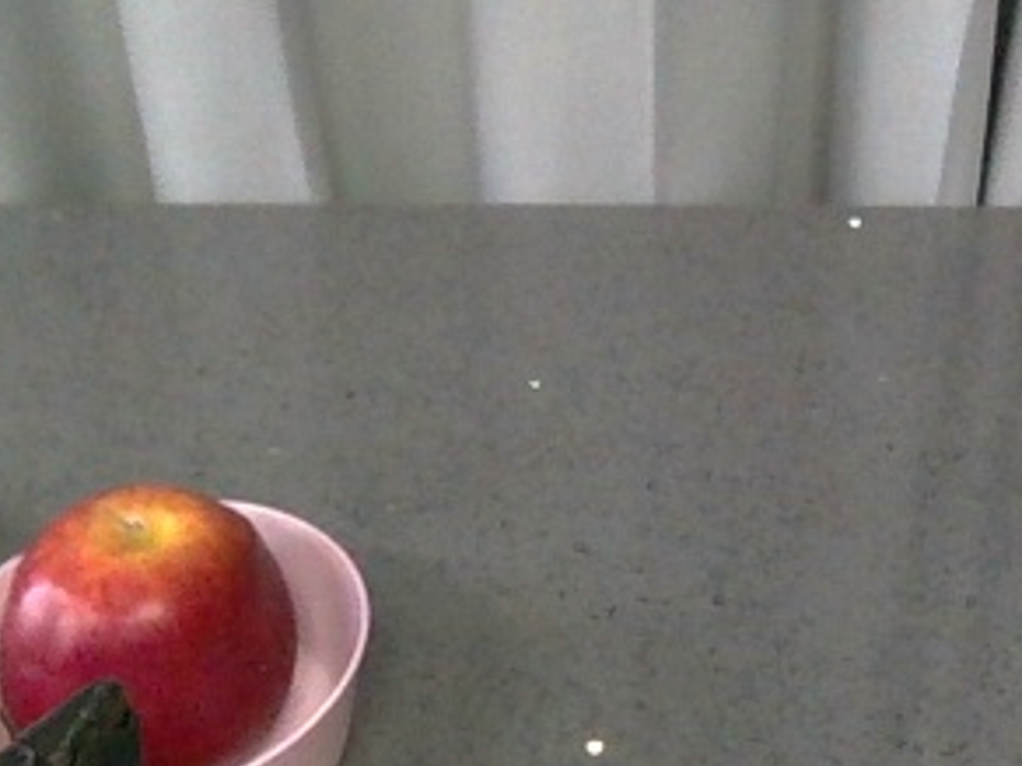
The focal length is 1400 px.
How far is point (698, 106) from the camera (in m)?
0.692
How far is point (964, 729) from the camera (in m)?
0.415
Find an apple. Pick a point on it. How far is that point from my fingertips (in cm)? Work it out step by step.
Where the fingertips would meet: pixel (709, 721), depth: about 10.0 cm
Apple: pixel (152, 585), depth: about 35.6 cm
Forward = object depth - fingertip depth = 35.6 - 10.0 = 25.6 cm
Right of the fingertips: about -12.2 cm
Down from the fingertips: about 2.3 cm
Distance = sqrt(forward^2 + right^2 + down^2) = sqrt(25.6^2 + (-12.2)^2 + 2.3^2) = 28.5 cm
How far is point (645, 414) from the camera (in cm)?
55.9
